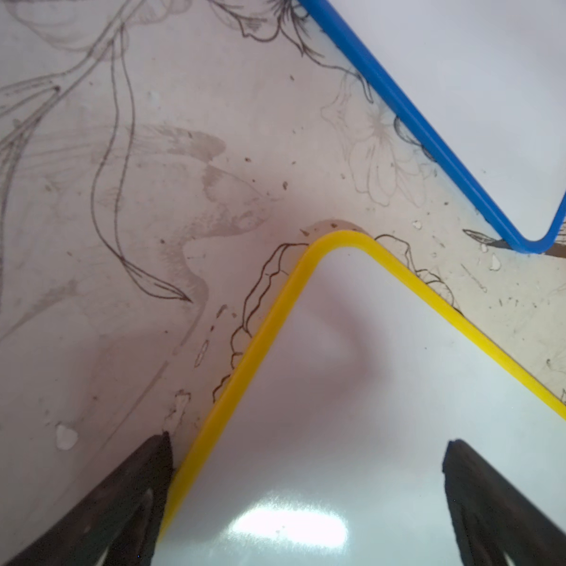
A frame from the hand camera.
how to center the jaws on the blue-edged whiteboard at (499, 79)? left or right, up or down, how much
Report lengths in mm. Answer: Right by 89 millimetres and up by 98 millimetres.
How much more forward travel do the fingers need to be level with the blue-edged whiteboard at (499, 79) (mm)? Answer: 108 millimetres.
